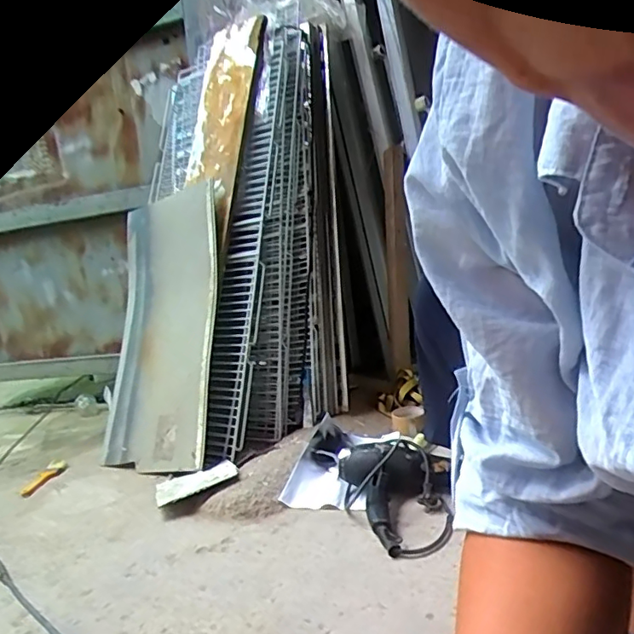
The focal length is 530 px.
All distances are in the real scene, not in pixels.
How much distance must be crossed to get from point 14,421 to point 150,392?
45.37 inches

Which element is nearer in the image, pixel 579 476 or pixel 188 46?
pixel 579 476

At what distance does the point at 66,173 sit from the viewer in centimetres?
206.9

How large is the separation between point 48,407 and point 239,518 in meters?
1.60

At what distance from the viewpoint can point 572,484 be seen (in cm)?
26.5

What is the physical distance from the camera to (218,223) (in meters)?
1.27

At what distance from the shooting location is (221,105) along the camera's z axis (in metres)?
1.36

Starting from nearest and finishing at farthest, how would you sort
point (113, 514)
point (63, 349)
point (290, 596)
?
point (290, 596) → point (113, 514) → point (63, 349)

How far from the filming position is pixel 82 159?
6.525ft

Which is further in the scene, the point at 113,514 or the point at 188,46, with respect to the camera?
the point at 188,46

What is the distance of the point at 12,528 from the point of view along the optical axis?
1026mm

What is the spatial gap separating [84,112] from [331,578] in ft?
6.31

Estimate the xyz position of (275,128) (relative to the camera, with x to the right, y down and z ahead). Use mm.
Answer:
(-100, -459, 1300)

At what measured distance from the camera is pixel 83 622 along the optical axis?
2.330ft

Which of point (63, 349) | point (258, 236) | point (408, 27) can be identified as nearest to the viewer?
point (258, 236)

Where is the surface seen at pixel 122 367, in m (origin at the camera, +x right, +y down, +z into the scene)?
(-0.488, 0.127, 1.341)

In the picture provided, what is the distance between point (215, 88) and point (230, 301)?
58.7 centimetres

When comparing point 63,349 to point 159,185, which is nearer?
point 159,185

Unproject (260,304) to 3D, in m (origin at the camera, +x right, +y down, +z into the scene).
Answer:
(-0.133, -0.029, 1.257)

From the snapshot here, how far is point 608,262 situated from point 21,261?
7.145 ft

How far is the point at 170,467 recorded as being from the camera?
1155 millimetres

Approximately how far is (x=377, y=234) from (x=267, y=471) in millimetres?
804

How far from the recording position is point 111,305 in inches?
81.88
